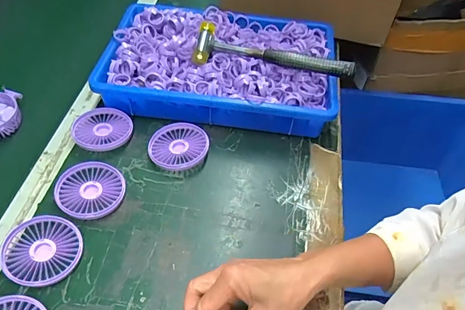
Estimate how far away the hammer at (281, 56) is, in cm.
53.4
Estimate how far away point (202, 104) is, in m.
0.550
